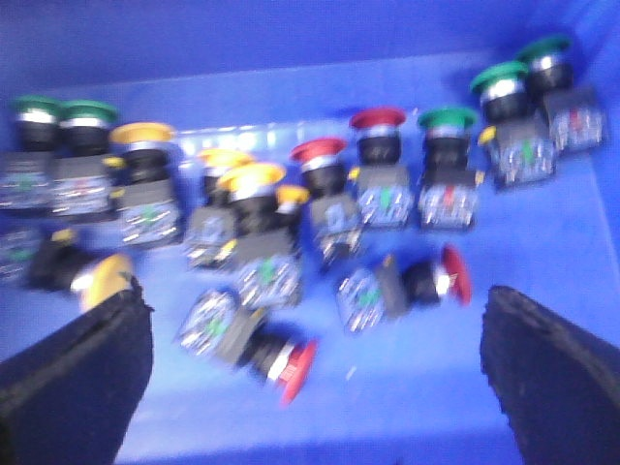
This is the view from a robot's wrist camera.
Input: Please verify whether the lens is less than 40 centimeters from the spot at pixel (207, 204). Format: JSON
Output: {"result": true}
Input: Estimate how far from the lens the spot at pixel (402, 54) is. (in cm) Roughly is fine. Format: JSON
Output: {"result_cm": 35}
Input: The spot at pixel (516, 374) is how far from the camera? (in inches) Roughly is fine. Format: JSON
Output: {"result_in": 4}
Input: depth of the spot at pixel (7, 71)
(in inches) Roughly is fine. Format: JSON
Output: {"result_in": 12}
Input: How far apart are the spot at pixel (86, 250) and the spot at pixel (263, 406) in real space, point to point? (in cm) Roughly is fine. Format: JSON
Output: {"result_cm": 15}
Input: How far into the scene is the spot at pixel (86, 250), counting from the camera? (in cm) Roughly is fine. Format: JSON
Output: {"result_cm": 32}
